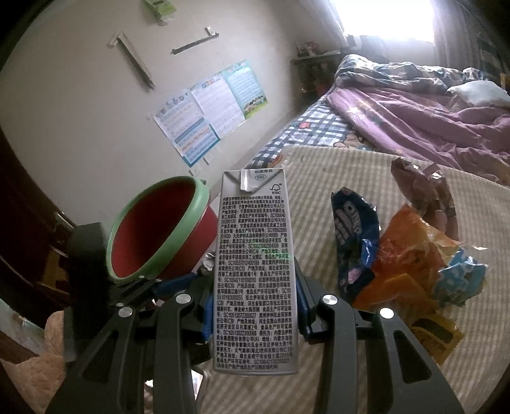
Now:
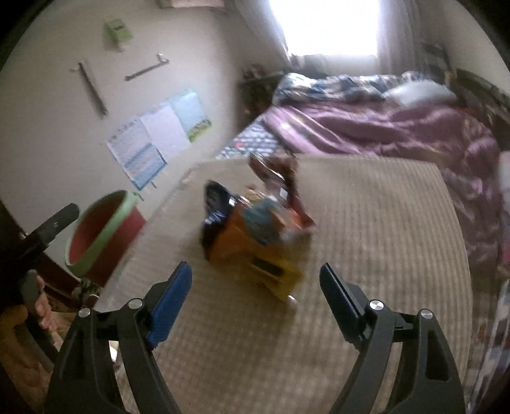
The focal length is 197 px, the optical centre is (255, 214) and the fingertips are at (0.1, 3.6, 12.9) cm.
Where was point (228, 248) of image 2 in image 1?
[384, 296]
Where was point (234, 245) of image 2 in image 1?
[393, 293]
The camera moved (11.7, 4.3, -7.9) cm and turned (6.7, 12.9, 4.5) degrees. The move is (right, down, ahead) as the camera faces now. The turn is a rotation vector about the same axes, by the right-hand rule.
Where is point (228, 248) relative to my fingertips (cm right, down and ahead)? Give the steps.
Match in image 1: (384, 296)
Lens distortion: too large to triangulate
Depth by eye: about 21.8 cm
Right of the camera = (x - centre x) * depth / focal length = (228 - 255) * 21.8 / 197 = -3.0 cm
Down from the camera = (y - centre y) * depth / focal length = (248 - 214) * 21.8 / 197 = 3.8 cm
From the fingertips = (right, down, depth) - fingertips = (-3.0, 3.8, 21.8) - (0.1, 3.6, 12.9) = (-3.1, 0.2, 8.9) cm
Between the fingers? no
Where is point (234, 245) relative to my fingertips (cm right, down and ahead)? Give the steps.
Match in image 1: (393, 293)
Lens distortion: too large to triangulate
Depth by eye: about 20.9 cm
Right of the camera = (x - centre x) * depth / focal length = (234 - 255) * 20.9 / 197 = -2.2 cm
Down from the camera = (y - centre y) * depth / focal length = (245 - 214) * 20.9 / 197 = 3.3 cm
From the fingertips = (right, down, depth) - fingertips = (-2.2, 3.3, 20.9) - (0.1, 3.6, 12.9) = (-2.3, -0.3, 8.0) cm
Between the fingers? no
